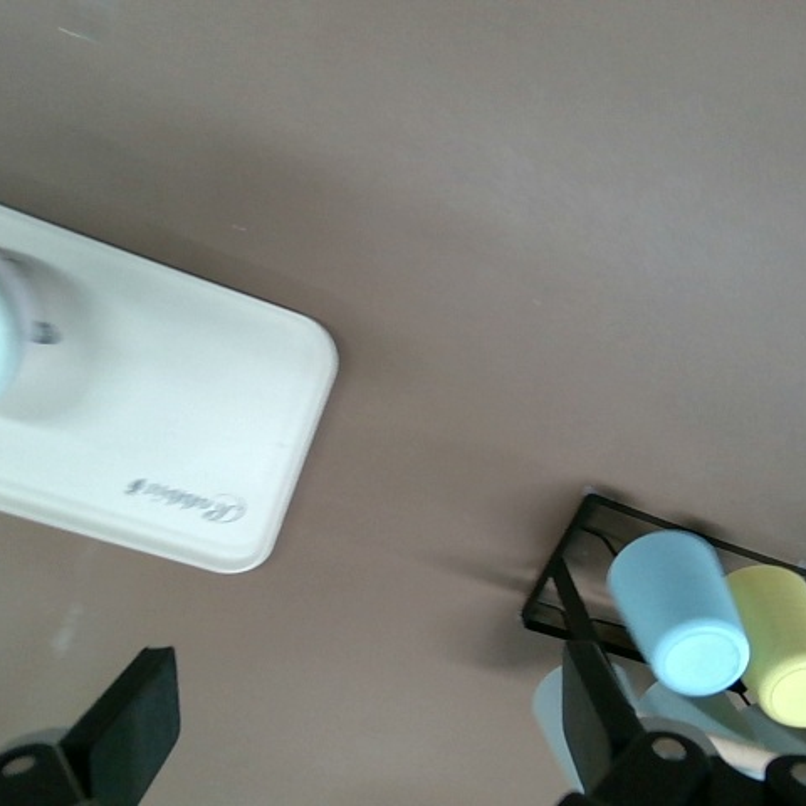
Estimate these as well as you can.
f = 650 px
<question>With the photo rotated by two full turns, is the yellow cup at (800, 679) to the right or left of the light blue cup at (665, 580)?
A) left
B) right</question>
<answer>B) right</answer>
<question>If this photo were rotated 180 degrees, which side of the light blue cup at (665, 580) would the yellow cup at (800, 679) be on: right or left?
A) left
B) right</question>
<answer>A) left</answer>
